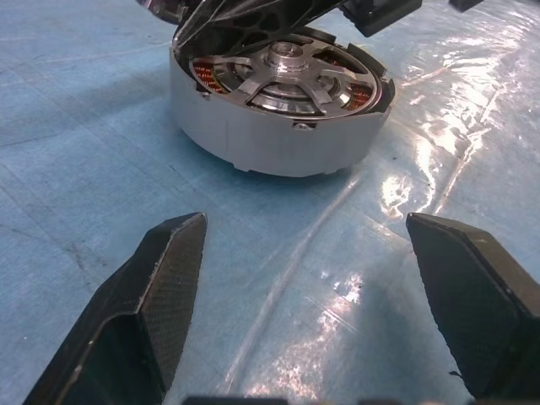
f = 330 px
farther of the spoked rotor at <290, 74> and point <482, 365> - the spoked rotor at <290, 74>
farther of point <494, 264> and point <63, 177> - point <63, 177>
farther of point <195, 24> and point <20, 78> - point <20, 78>
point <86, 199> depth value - 112 mm
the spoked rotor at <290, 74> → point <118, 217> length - 81 mm
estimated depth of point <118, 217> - 109 mm
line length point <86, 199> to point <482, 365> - 119 mm
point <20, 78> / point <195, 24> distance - 95 mm
